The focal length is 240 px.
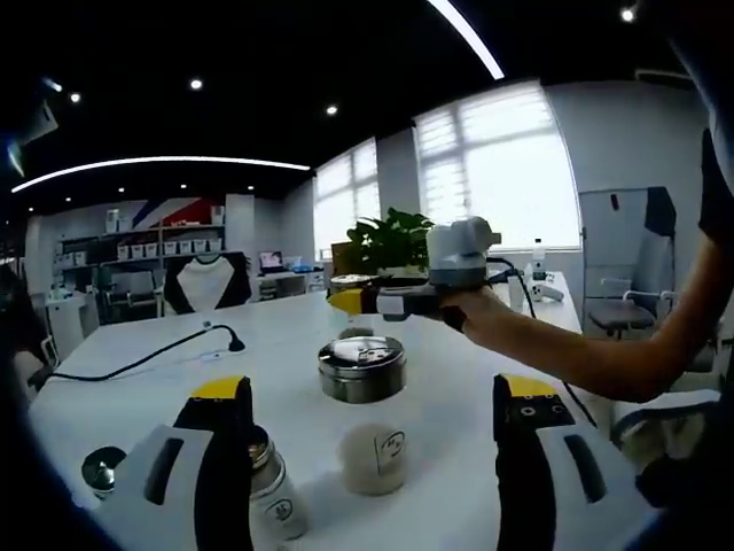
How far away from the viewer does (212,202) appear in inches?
163.42

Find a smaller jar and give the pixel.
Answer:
(272, 504)

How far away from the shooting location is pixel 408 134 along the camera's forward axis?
8.726 ft

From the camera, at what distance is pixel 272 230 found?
500.5 cm

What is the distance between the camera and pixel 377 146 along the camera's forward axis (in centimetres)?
304.0

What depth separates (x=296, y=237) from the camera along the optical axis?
4.802 meters

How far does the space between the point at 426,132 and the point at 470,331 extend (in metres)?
2.940

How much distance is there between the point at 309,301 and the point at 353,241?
0.329 meters

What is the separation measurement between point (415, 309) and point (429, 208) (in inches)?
102.27

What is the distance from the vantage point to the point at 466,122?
2146 millimetres

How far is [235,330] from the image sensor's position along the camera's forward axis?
58.7 centimetres

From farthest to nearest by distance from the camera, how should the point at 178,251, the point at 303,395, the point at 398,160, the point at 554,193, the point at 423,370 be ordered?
the point at 178,251 > the point at 398,160 > the point at 554,193 > the point at 423,370 > the point at 303,395

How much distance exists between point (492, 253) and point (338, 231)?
2.470 m

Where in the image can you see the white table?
(172, 378)

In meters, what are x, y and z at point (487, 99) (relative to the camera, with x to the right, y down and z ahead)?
(1.235, -1.890, 1.899)

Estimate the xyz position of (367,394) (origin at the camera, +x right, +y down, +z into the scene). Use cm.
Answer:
(-0.4, 6.5, 11.8)

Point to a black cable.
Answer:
(141, 359)

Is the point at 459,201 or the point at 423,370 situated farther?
the point at 459,201

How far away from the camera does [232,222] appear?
4.324 m

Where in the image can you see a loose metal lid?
(103, 468)

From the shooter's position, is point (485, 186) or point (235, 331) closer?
point (235, 331)
